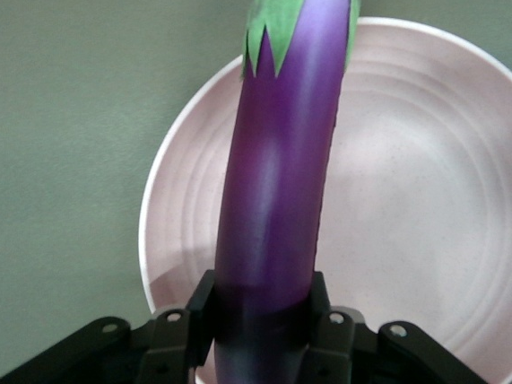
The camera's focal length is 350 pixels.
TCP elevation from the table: 22 mm.
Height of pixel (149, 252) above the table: 29 mm.
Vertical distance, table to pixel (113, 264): 0 mm.
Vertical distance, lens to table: 177 mm.
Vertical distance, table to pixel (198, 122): 21 mm.
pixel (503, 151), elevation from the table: 16 mm.
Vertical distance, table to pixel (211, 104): 22 mm.
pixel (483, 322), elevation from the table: 17 mm.
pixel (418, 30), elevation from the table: 32 mm.
